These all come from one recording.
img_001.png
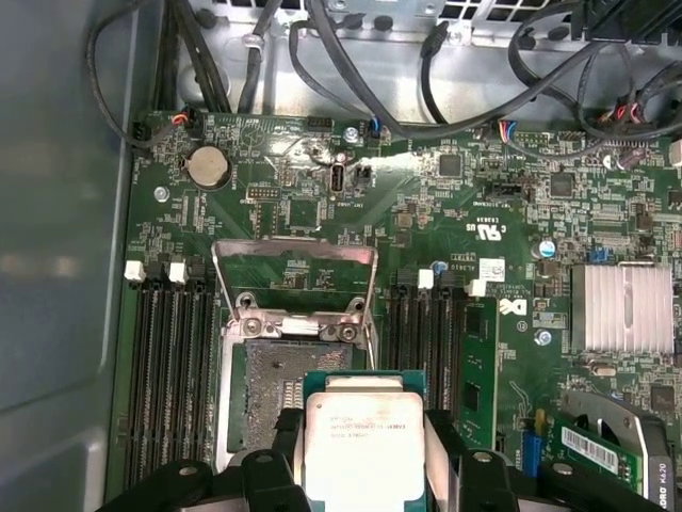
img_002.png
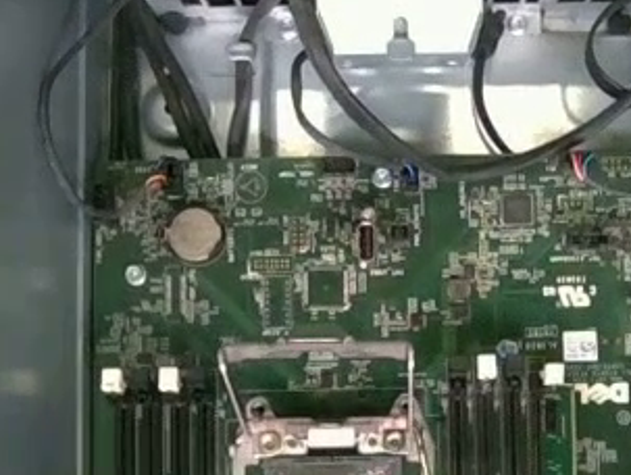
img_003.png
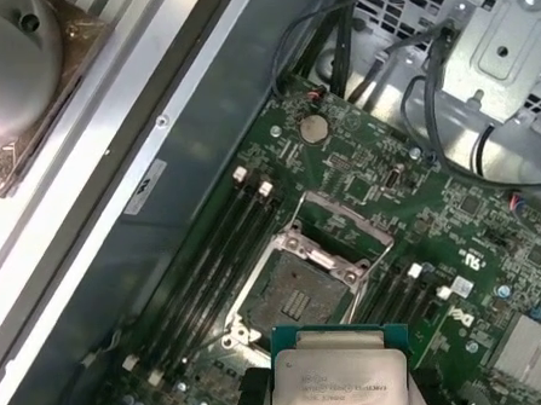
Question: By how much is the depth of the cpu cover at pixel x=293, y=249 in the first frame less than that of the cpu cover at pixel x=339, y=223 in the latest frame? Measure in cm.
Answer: 13.1

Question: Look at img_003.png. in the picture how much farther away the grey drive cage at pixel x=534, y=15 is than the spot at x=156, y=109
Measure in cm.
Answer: 5.1

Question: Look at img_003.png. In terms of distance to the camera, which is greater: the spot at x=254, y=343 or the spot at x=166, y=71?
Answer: spot at x=254, y=343

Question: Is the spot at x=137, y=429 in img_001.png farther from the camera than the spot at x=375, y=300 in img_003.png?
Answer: No.

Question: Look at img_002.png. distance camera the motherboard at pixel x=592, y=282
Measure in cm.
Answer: 30.6

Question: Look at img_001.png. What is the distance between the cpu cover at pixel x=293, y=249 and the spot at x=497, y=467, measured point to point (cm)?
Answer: 13.2

